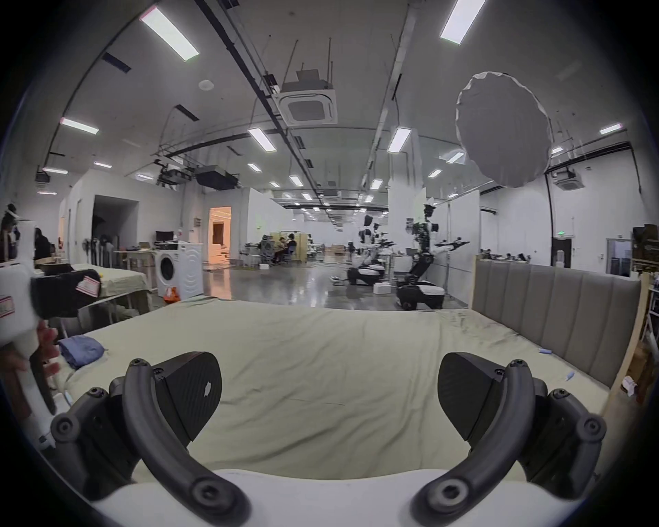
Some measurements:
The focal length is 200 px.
distance camera the spot at (441, 302)
Give it in m. Answer: 2.47
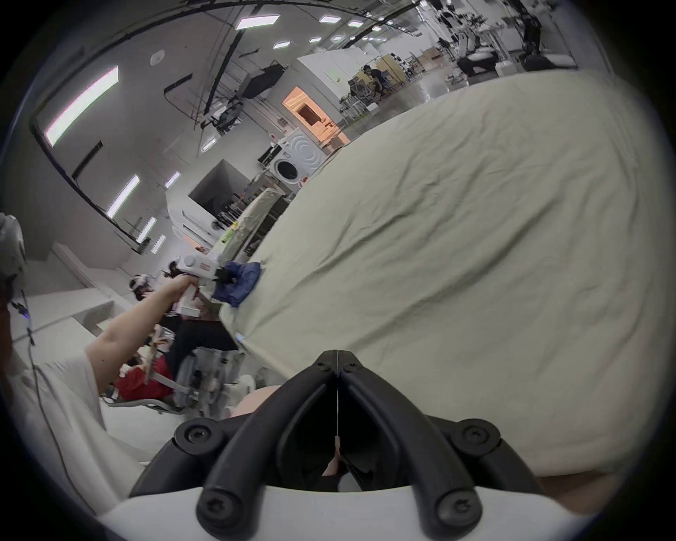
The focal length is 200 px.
distance camera the spot at (366, 233)
Give it in m. Answer: 0.37
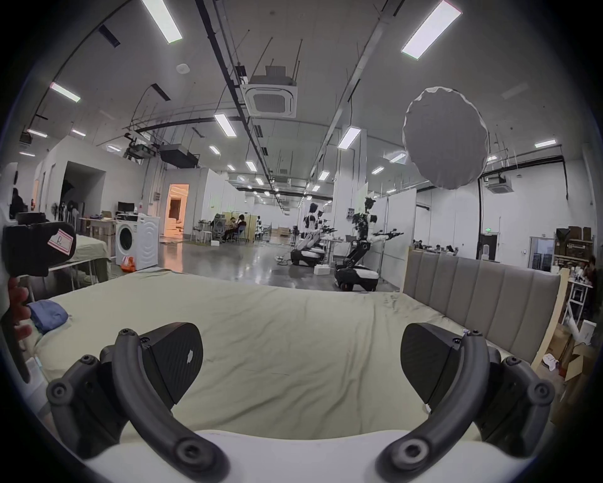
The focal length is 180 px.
distance camera the spot at (154, 158)
Give it in m. Answer: 5.47
